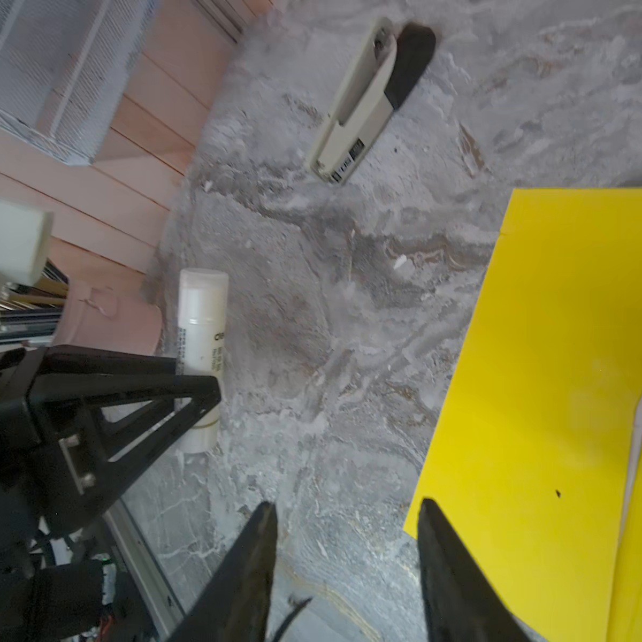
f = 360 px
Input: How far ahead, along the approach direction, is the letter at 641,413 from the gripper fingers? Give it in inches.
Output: 2.7 inches or so.
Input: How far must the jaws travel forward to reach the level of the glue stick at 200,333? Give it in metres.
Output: About 0.109 metres along the axis.
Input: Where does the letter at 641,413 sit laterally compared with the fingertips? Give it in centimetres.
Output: Should be 14.3 centimetres to the right.
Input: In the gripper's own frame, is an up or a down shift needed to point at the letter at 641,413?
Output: Shift down.
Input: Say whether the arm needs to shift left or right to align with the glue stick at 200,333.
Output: Looks like left.
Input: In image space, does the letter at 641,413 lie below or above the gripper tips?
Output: The letter at 641,413 appears above the gripper tips in the image.
